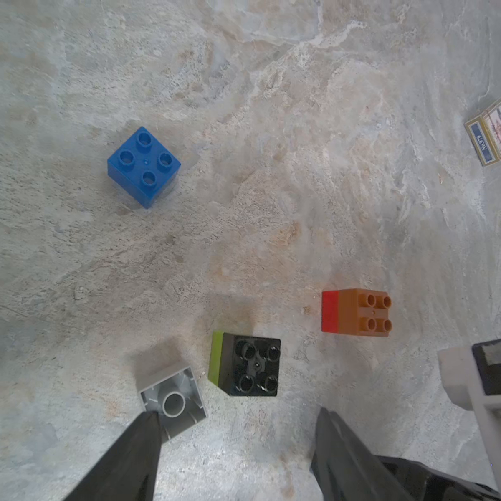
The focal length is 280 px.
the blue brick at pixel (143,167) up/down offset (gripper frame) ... Up: 61 millimetres.
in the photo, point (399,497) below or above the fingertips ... Below.
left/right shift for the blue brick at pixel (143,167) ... Left: 57 millimetres.
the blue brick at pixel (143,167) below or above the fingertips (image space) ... Above.
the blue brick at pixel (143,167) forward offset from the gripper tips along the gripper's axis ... 110 millimetres.
